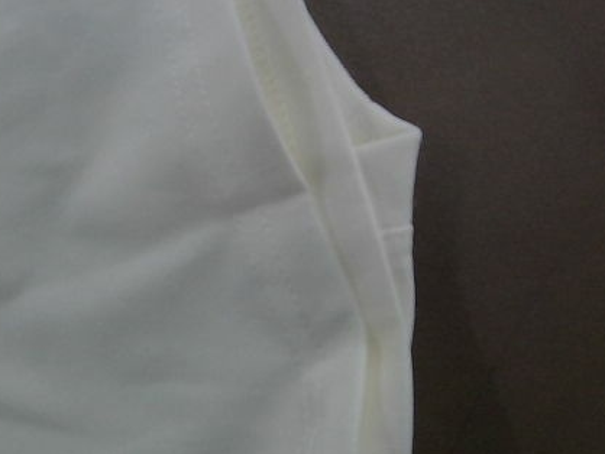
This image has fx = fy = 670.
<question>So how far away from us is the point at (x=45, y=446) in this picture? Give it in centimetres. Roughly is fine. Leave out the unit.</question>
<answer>16</answer>
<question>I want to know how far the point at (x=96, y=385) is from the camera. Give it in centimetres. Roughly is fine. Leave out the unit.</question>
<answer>16</answer>
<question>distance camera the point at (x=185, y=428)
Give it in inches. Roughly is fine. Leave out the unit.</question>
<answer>6</answer>
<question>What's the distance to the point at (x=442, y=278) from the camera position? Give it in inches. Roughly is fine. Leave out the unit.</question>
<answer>6</answer>
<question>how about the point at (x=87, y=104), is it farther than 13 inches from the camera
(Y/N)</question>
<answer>N</answer>
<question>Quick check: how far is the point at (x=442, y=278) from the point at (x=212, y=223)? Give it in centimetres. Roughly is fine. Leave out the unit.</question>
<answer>6</answer>
